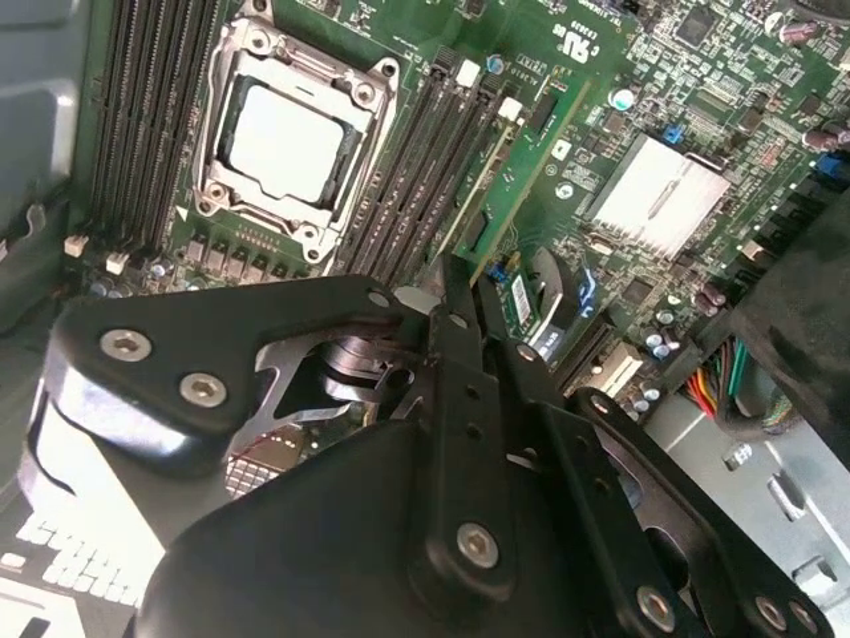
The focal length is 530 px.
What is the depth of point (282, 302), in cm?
10.0
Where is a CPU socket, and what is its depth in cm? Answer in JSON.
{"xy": [296, 120], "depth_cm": 22.4}
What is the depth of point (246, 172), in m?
0.238
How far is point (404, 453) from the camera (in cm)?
8.5
